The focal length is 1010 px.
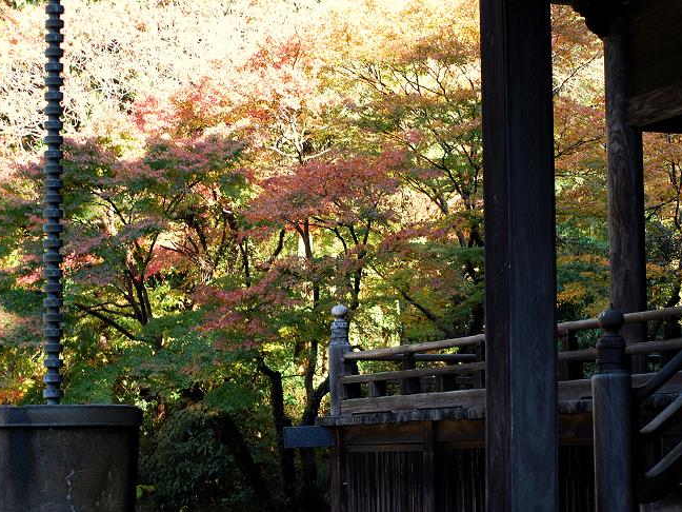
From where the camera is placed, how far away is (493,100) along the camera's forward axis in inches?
144

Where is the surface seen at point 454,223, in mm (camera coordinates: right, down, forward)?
(1607, -456, 14304)

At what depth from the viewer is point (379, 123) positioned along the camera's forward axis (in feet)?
50.8

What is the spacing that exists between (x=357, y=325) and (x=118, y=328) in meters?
3.91

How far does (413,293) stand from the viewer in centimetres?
1502

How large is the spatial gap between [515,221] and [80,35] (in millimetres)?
15951

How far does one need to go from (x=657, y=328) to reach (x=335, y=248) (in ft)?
18.8

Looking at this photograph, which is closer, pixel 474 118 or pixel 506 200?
pixel 506 200

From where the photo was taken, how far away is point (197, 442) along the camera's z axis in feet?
59.0

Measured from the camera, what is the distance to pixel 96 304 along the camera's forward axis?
16483 millimetres

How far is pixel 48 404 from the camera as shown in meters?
6.10

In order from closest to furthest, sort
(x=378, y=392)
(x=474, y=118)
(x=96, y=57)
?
1. (x=378, y=392)
2. (x=474, y=118)
3. (x=96, y=57)

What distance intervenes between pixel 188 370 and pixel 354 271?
2.80 meters

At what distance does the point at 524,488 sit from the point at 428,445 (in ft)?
20.8

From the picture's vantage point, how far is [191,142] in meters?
15.0

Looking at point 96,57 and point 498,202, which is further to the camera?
point 96,57

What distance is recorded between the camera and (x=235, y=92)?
50.7ft

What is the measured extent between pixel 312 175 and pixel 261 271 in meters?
2.36

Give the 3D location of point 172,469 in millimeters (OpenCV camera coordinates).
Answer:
(-3013, 3802, 17941)

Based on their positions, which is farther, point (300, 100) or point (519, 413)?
point (300, 100)

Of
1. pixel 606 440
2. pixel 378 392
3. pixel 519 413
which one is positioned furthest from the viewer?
pixel 378 392

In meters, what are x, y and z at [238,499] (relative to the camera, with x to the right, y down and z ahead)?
(-1.79, 4.26, 17.59)

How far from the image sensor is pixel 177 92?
1580 centimetres
